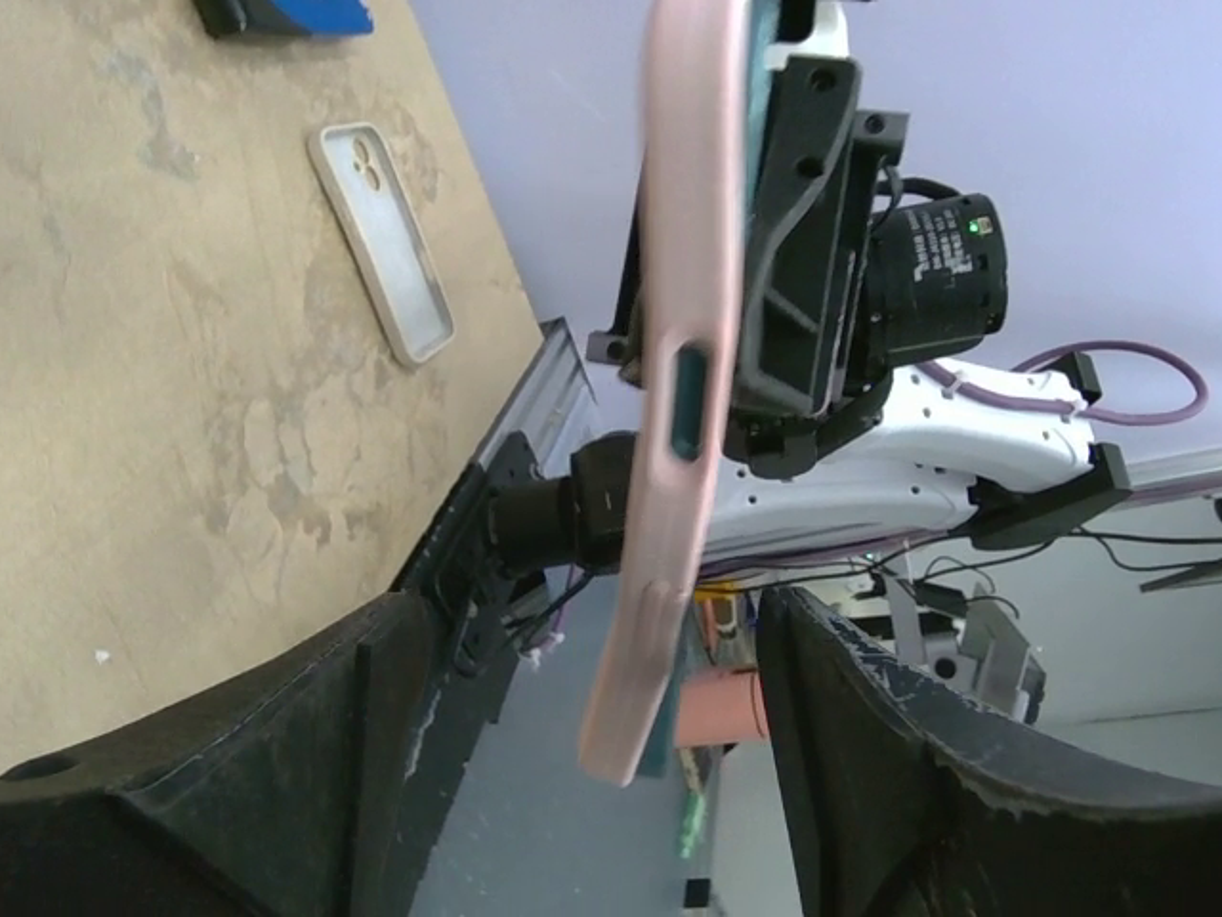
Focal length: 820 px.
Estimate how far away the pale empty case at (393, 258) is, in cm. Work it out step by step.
Actual size ≈ 15.6 cm
Endpoints: (338, 125), (434, 354)
Size in the image = √((434 − 338)² + (354 − 125)²) = 248 px
Distance = focal length × actual size ÷ size in the image = 820 × 15.6 ÷ 248 = 51.6 cm
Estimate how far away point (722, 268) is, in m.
0.104
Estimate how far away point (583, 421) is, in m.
0.834
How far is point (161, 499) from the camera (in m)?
0.336
